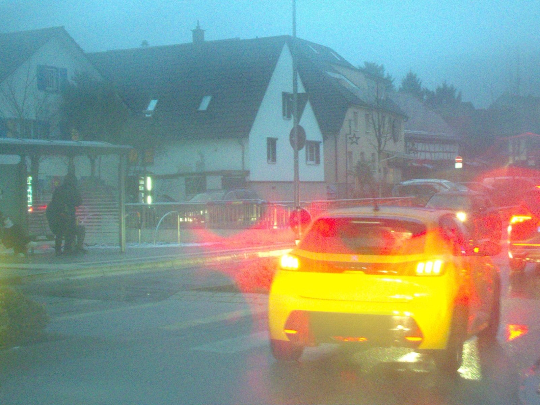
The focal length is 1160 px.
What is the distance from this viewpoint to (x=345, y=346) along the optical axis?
377 inches

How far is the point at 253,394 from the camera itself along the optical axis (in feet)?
30.0

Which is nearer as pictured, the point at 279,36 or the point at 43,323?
the point at 43,323

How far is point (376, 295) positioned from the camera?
9579 mm

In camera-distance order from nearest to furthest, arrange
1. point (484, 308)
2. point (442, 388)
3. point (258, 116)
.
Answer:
point (442, 388) → point (484, 308) → point (258, 116)

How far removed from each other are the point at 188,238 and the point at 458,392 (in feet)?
63.5

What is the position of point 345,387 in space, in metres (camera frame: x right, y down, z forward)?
(0.62, 1.51, 9.51)

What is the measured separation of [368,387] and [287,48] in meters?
52.5

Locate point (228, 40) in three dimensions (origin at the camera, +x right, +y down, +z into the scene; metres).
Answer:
(-2.25, -8.79, 63.14)

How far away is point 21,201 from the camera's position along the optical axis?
25.0 meters

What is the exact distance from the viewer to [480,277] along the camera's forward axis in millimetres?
10785

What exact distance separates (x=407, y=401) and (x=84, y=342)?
3.37 meters

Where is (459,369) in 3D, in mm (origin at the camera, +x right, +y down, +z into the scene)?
(1568, 1375, 9564)

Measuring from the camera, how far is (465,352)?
31.7ft

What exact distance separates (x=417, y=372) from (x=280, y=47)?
52437 mm

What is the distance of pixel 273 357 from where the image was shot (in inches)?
383

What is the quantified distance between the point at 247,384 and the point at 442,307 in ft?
5.64

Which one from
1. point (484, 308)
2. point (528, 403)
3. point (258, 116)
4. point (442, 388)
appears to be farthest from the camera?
point (258, 116)

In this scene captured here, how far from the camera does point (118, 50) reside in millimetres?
66825

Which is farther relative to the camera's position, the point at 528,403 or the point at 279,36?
the point at 279,36

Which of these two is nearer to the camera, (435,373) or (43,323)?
(435,373)

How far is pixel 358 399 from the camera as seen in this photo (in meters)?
9.31

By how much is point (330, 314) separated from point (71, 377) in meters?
2.23
